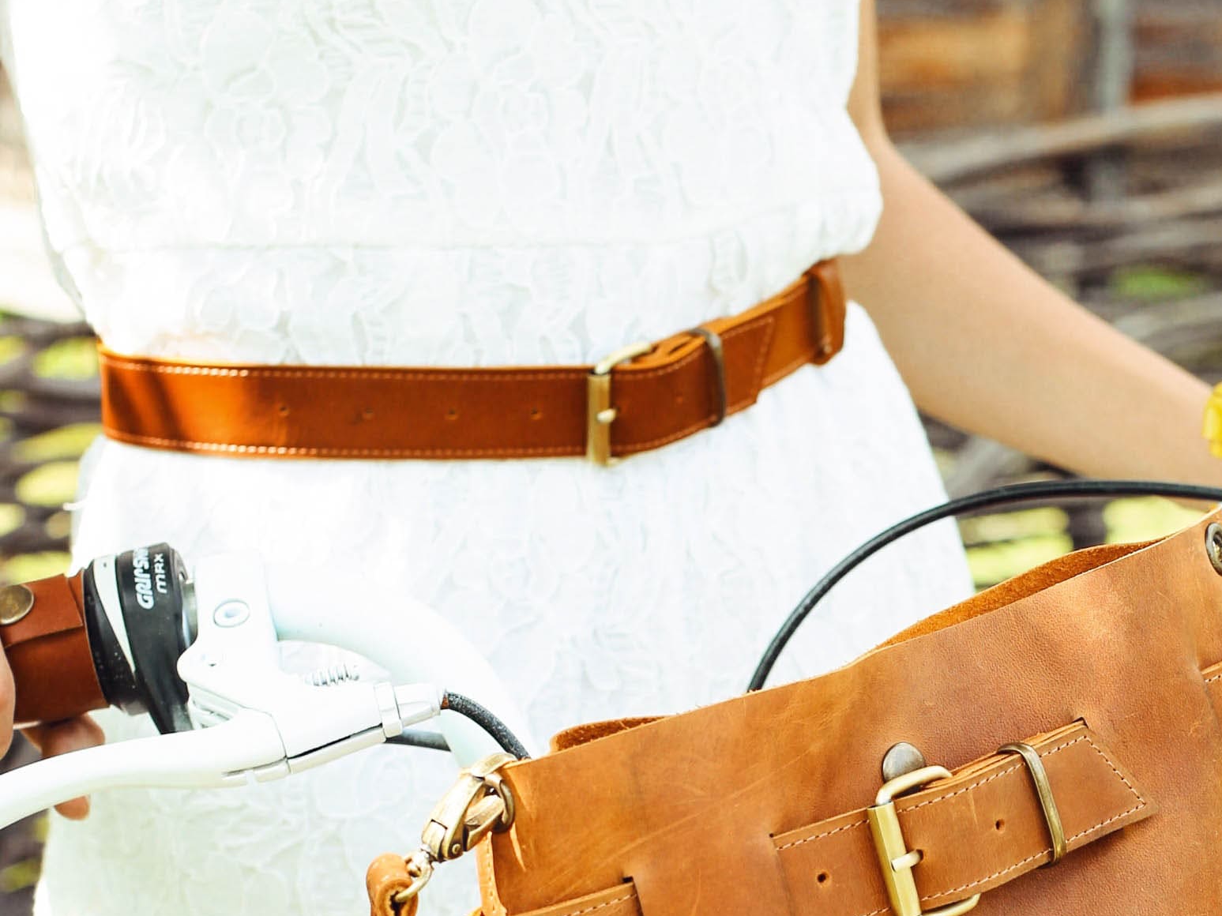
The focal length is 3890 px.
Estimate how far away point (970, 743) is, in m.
1.185
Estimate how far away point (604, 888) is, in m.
1.136
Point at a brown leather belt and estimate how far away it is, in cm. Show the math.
Pixel: (475, 396)
Endpoints: (103, 428), (829, 358)
Span in the image = sqrt((829 - 103)**2 + (428 - 358)**2) = 729 px
Actual span ~ 27.2 cm
Distance from the camera = focal length * actual span / span in the image = 3890 * 27.2 / 729 = 145.1 cm
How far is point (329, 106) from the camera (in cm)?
141.0
